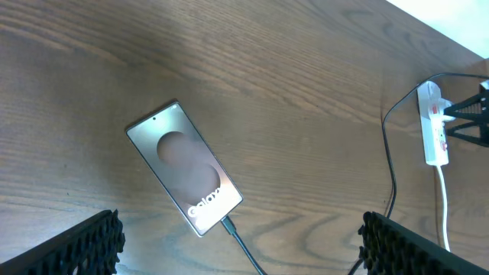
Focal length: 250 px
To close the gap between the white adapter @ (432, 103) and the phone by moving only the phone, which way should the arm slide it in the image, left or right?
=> right
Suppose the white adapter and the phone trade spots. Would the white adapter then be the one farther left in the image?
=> yes
